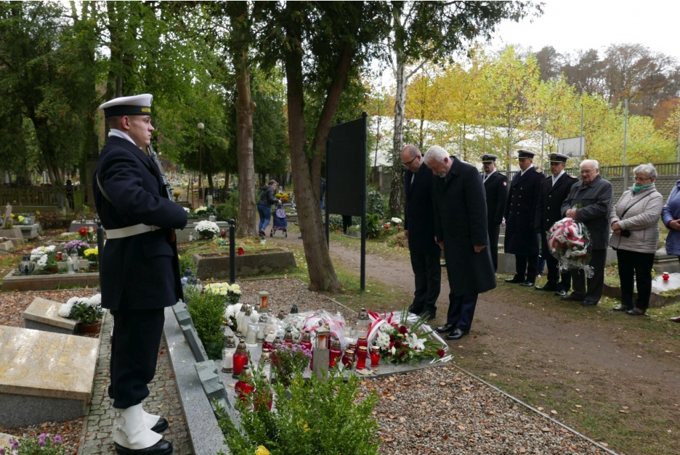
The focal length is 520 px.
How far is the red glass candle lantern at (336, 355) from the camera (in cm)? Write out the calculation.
Opposite edges: (335, 339), (334, 366)
True size ≈ 24.5 cm
Size in the image = √((335 - 334)² + (366 - 339)²) = 27 px
Depth = focal length · true size / size in the image = 520 · 24.5 / 27 = 471.9 cm
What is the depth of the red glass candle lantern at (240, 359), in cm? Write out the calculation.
Opposite edges: (240, 341), (239, 374)
True size ≈ 27.5 cm
Size in the image = √((240 - 239)² + (374 - 341)²) = 33 px
Depth = focal length · true size / size in the image = 520 · 27.5 / 33 = 433.3 cm
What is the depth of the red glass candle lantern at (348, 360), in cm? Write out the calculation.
Opposite edges: (350, 349), (345, 368)
True size ≈ 18.0 cm
Size in the image = √((350 - 345)² + (368 - 349)²) = 20 px
Depth = focal length · true size / size in the image = 520 · 18.0 / 20 = 468.0 cm
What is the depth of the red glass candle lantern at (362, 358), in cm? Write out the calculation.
Opposite edges: (363, 346), (360, 369)
True size ≈ 22.0 cm
Size in the image = √((363 - 360)² + (369 - 346)²) = 23 px
Depth = focal length · true size / size in the image = 520 · 22.0 / 23 = 497.4 cm
